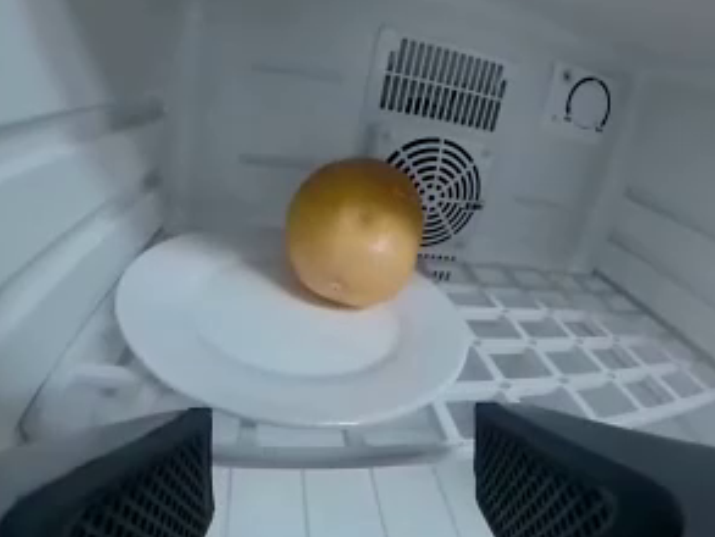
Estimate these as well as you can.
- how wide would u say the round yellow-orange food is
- 62 mm.
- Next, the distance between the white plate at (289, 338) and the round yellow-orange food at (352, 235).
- 51 mm.
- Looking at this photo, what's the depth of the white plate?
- 149 mm.
